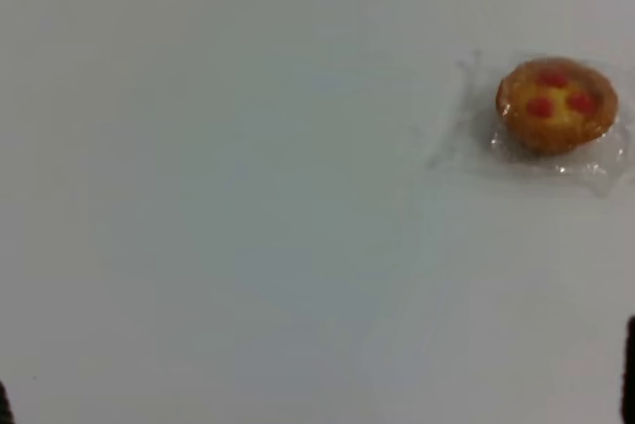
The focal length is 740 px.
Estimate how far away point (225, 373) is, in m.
0.400
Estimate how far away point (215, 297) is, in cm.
43.1
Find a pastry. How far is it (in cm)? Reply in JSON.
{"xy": [557, 105], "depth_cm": 47.6}
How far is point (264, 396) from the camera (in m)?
0.391
